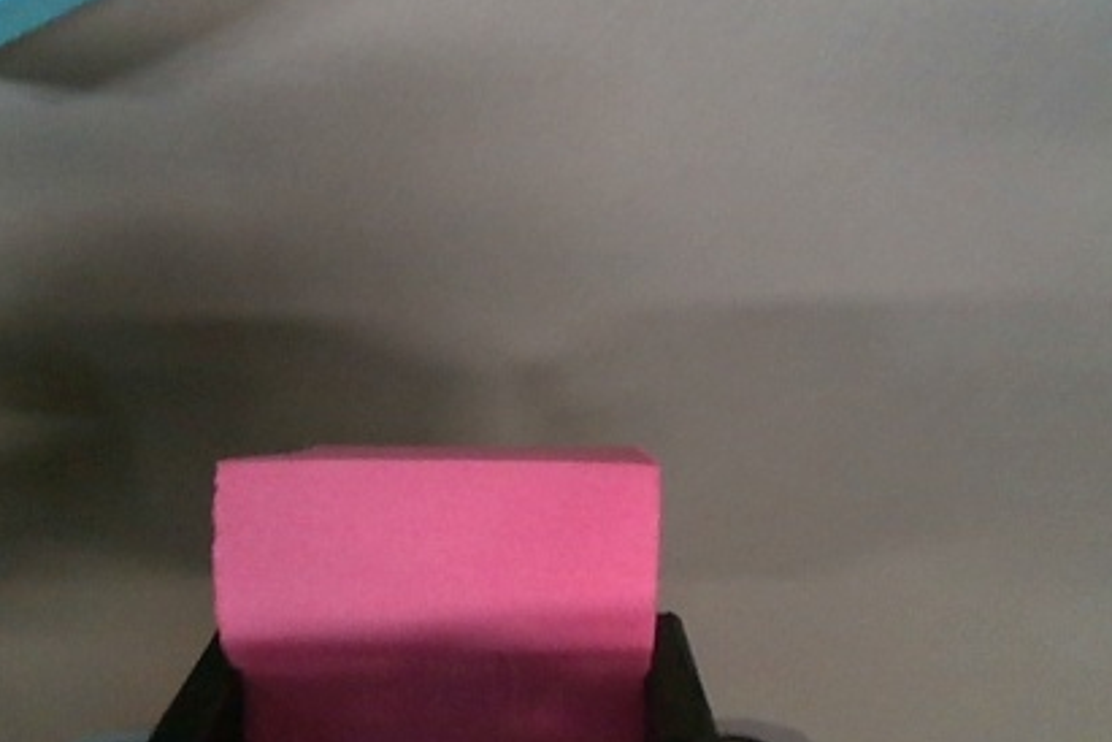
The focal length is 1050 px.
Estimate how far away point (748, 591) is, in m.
0.274
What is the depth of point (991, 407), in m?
0.254
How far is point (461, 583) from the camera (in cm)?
13.5
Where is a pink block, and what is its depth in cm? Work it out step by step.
Position in the image: (439, 613)
Edge pixels: (247, 687), (639, 687)
Size in the image = 639 - 247 = 392 px
Real size ≈ 5.1 cm
Distance from the camera = focal length · real size / size in the image = 1050 · 5.1 / 392 = 13.7 cm
